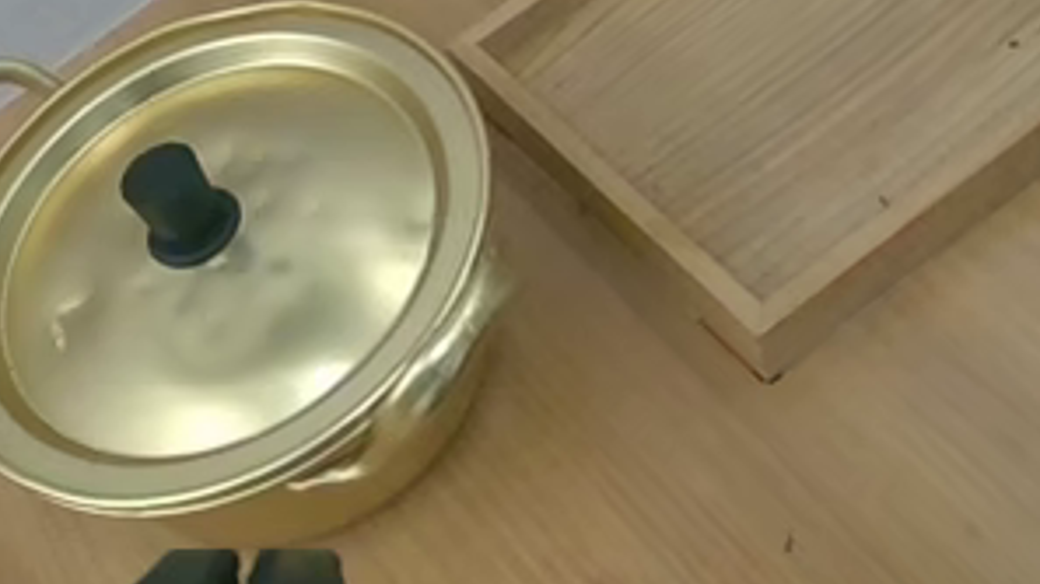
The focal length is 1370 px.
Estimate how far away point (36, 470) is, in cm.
35.4
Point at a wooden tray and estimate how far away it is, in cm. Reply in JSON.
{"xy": [782, 285], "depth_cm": 38.8}
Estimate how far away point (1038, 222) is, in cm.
38.3
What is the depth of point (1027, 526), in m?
0.338
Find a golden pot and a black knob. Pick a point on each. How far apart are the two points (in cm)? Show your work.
Golden pot: pixel (215, 271), depth ≈ 36.8 cm
Black knob: pixel (180, 197), depth ≈ 35.7 cm
Difference in the image plane ≈ 2.1 cm
Depth difference = 36.8 - 35.7 = 1.1 cm
Straight-line distance = sqrt(difference in the image plane^2 + depth difference^2) = sqrt(2.1^2 + 1.1^2) = 2.4 cm
